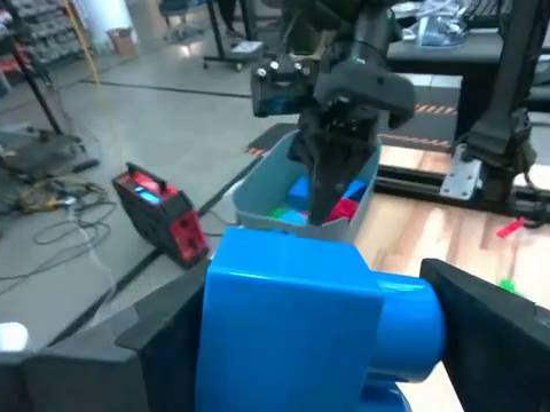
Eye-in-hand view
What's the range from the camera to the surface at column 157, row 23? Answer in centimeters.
approx. 545.8 cm
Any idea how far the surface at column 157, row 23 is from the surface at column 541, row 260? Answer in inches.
approx. 236.9 in
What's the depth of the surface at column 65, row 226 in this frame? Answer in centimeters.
approx. 234.7 cm
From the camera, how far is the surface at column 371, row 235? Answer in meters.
approx. 0.633 m
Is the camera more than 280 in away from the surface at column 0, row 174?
no
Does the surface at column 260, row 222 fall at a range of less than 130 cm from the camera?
yes
